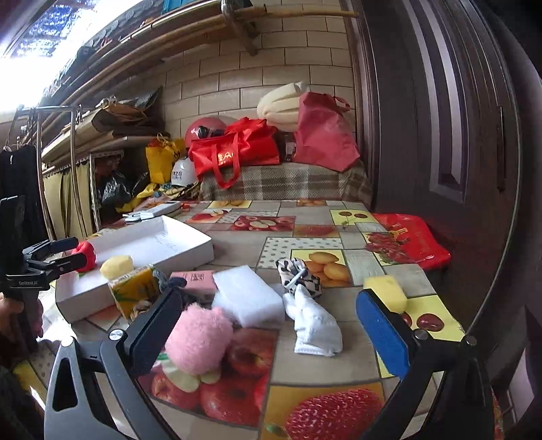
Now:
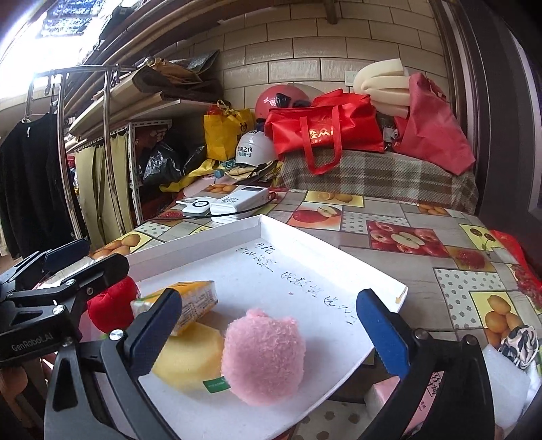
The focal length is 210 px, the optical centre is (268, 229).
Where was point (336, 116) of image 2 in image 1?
[236, 141]
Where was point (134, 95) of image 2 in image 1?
[93, 134]
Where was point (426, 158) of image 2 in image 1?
[314, 162]
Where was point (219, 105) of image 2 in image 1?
[158, 138]
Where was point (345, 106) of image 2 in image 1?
[245, 131]
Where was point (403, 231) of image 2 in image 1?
[265, 219]
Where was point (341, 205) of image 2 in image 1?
[231, 208]
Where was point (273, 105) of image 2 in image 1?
[197, 136]
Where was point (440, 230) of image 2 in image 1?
[304, 216]
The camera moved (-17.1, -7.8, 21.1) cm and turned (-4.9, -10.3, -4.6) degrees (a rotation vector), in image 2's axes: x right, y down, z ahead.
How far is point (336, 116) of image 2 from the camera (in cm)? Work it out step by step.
Match in image 1: (236, 141)
Lens distortion: too large to triangulate
Depth by eye ≈ 56.3 cm
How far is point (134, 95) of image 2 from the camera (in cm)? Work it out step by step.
Match in image 1: (93, 134)
Lens distortion: too large to triangulate
Depth by eye ≈ 56.5 cm
